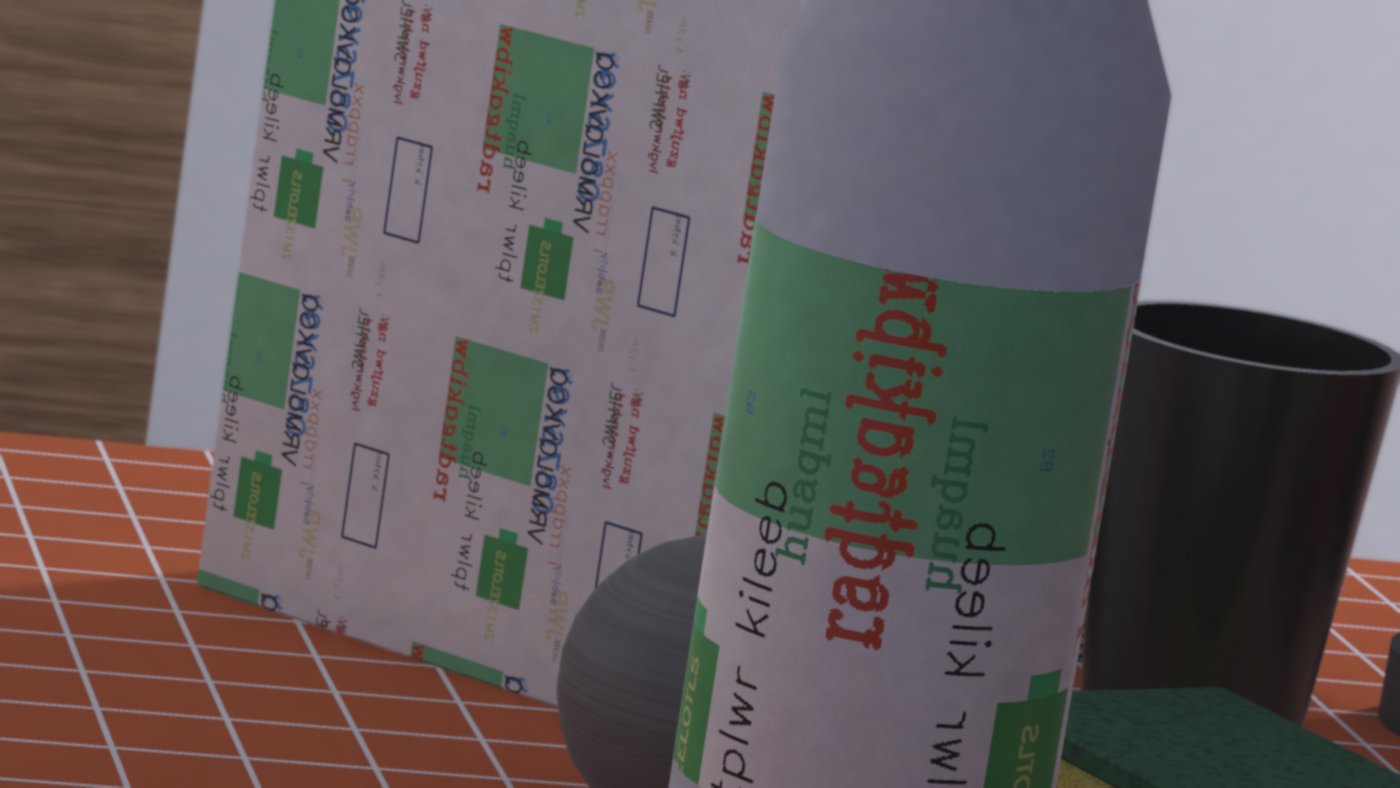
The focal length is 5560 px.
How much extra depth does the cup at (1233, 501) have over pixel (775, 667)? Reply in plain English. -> Estimated 0.5 feet.
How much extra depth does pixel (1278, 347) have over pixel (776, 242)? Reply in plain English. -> Estimated 0.7 feet.
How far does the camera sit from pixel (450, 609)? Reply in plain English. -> 4.2 feet from the camera.
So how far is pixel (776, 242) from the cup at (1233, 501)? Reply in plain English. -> About 0.7 feet.
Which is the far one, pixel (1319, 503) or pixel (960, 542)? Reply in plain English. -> pixel (1319, 503)
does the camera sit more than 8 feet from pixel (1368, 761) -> no
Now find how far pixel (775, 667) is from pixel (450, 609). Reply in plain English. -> Around 0.8 feet.
